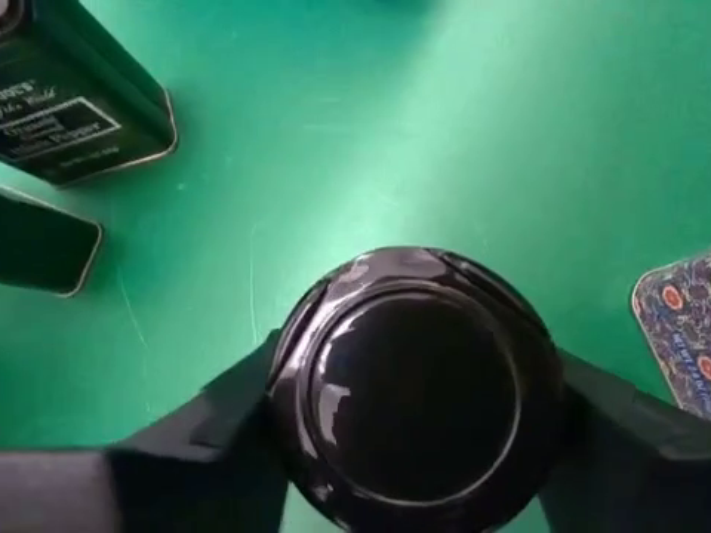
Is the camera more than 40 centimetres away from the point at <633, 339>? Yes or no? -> No.
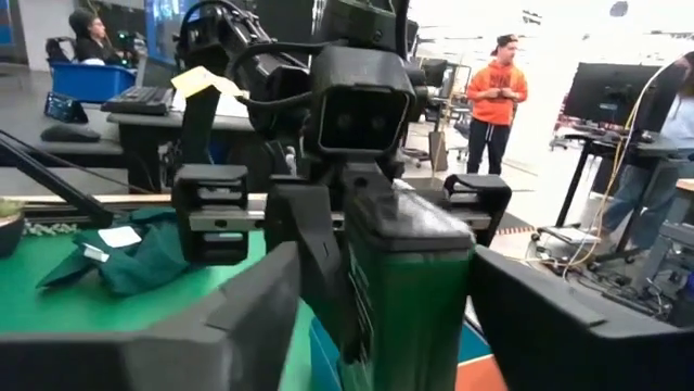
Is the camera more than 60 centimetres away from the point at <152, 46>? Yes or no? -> Yes.
